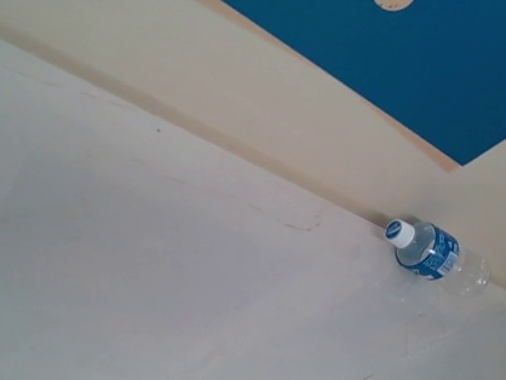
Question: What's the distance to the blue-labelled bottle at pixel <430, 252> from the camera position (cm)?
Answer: Around 56.6 cm.

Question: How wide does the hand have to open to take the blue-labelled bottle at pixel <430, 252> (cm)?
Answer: The blue-labelled bottle at pixel <430, 252>: about 6.0 cm.

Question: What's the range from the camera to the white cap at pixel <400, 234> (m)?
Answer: The white cap at pixel <400, 234> sits about 0.564 m away.

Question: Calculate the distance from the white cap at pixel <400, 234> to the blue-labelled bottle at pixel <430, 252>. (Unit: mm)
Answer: Roughly 43 mm in a straight line.

